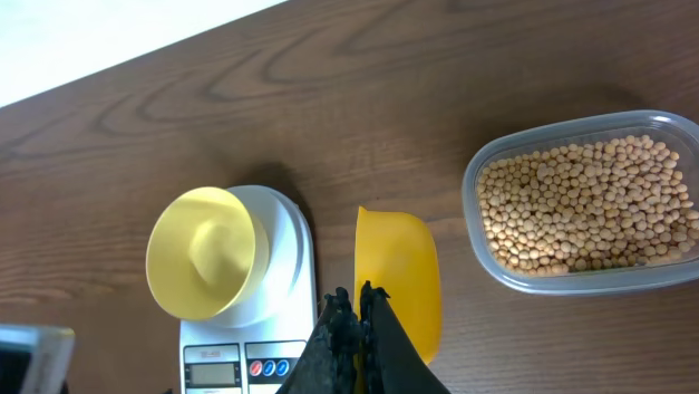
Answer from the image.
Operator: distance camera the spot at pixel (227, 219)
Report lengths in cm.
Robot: 36
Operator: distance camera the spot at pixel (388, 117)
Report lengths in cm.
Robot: 39
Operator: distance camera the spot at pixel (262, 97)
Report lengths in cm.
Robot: 45
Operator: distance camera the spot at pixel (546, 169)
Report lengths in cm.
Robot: 28
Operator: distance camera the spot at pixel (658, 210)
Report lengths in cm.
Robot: 25
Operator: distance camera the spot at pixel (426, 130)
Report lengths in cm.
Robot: 37
